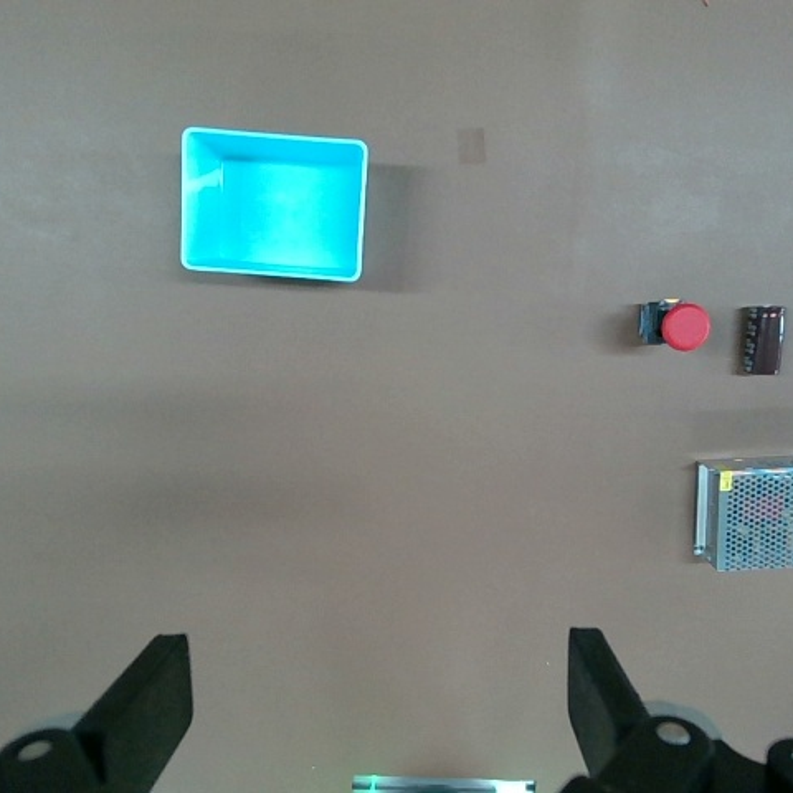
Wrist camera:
How much space is there between your fingertips and the red button?
(A) 24.2 centimetres (B) 43.2 centimetres
Answer: (B) 43.2 centimetres
